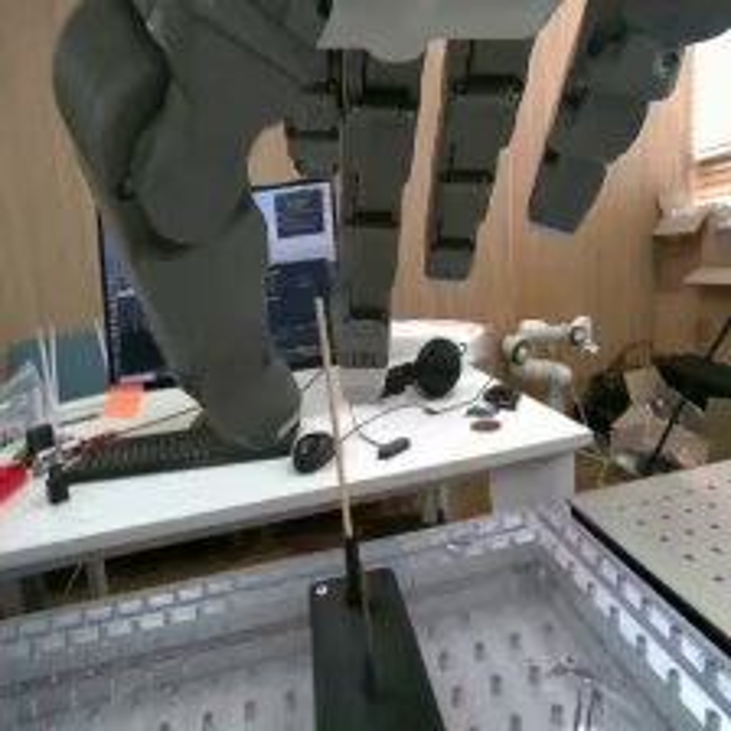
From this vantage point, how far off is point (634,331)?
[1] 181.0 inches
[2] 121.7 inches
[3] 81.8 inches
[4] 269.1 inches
[2]
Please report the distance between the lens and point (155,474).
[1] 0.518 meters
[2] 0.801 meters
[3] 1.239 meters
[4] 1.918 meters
[2]
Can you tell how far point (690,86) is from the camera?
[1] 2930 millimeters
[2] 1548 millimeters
[1]
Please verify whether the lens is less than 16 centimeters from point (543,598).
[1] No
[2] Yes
[1]
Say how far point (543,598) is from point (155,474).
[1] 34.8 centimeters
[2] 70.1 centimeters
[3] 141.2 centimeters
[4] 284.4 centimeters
[2]
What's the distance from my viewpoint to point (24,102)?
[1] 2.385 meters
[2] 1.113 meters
[1]
